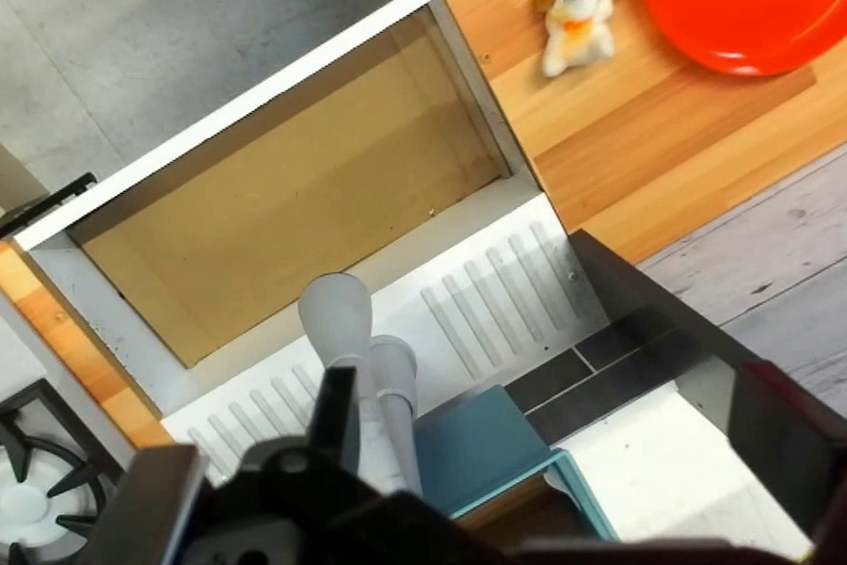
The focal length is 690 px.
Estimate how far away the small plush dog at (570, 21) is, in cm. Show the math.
True size ≈ 3.8 cm
Edges: (546, 25), (608, 17)
Apparent size = √((608 - 546)² + (25 - 17)²) = 63 px
Depth = focal length · true size / apparent size = 690 · 3.8 / 63 = 41.6 cm
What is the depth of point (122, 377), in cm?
49.5
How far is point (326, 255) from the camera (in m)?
0.586
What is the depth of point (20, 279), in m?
0.462
